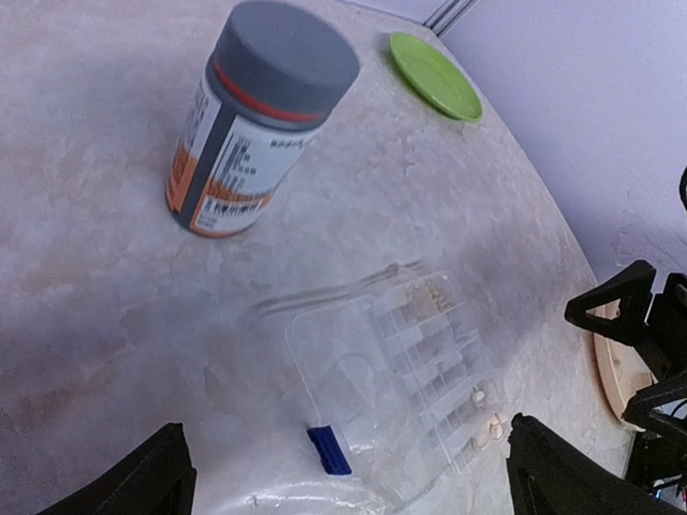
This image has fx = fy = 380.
(1) What distance separates point column 543, row 194 from the camera in centimeters?
Solution: 48.9
(2) At what distance from the camera does point column 487, row 380 appear in centimeters?
Solution: 25.5
(3) Would you say point column 331, row 271 or point column 455, row 160 is farther from the camera?
Solution: point column 455, row 160
(4) please estimate depth for point column 133, row 376
Use centimeters.
Solution: 13.8
(5) Tell me the distance from the viewpoint to point column 221, row 454. Use centimeters.
Solution: 14.4
(6) Is point column 116, row 79 in excess of 8 centimeters from the lens? True or false?
Solution: true
